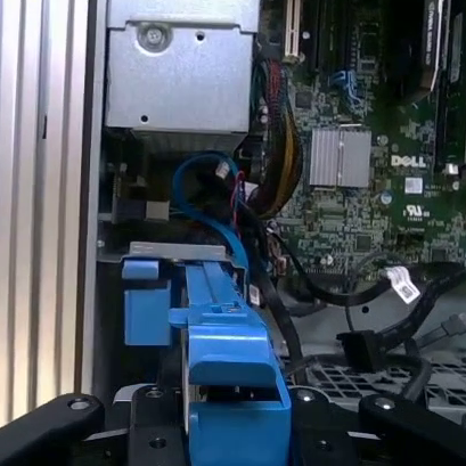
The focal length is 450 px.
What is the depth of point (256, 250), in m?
0.265
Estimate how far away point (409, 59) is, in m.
0.279
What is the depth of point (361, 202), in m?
0.337
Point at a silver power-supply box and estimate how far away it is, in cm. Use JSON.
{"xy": [184, 3], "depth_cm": 19.3}
